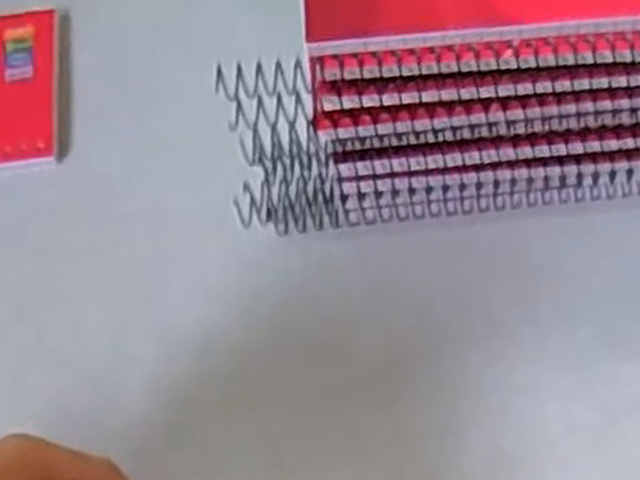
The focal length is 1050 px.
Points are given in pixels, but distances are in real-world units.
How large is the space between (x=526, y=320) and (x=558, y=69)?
0.09 meters

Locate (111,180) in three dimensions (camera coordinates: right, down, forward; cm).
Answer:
(-8.1, -2.4, 41.9)

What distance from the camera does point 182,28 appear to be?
0.46 meters

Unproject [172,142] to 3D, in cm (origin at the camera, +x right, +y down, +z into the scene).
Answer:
(-5.9, -3.9, 42.5)

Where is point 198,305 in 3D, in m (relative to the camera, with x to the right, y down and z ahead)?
(-0.044, 0.023, 0.389)

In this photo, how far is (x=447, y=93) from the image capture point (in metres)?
0.34

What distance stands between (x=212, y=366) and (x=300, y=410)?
35 millimetres

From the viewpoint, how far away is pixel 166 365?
14.82 inches

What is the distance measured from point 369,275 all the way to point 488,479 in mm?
84

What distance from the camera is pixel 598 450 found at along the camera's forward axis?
352 mm

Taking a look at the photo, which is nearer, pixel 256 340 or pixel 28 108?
pixel 256 340

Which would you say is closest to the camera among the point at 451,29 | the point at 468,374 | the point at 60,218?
the point at 451,29

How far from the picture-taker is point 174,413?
366 mm

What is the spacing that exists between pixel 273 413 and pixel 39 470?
0.12m

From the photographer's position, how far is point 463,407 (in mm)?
362

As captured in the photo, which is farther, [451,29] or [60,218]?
[60,218]

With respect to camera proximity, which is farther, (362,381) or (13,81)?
(13,81)

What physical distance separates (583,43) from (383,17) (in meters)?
0.07

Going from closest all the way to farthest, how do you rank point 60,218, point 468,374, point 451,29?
point 451,29 < point 468,374 < point 60,218

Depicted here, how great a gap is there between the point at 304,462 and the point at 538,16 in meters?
0.17

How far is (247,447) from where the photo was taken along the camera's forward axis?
0.36 meters

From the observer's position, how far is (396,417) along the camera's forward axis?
1.190 ft

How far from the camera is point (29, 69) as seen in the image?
447mm
